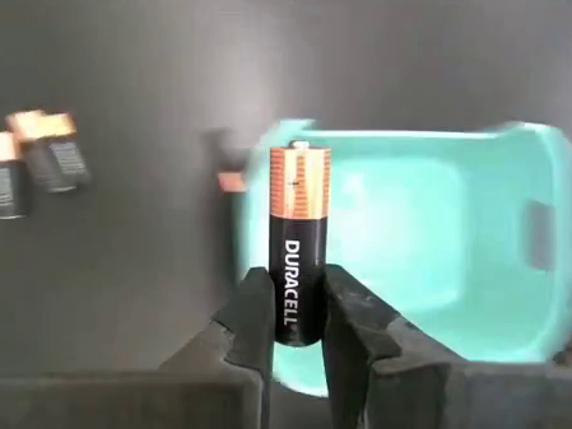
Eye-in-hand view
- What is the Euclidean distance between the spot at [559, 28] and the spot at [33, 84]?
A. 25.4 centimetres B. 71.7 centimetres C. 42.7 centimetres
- C
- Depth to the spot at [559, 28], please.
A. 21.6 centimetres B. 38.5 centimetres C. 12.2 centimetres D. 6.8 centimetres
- B
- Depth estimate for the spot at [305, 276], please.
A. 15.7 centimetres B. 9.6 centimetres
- B
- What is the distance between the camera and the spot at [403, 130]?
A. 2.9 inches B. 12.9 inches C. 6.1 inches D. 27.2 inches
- B
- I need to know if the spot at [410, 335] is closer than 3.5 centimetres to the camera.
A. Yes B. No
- B
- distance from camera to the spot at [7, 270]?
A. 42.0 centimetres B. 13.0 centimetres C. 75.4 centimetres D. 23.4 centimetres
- D
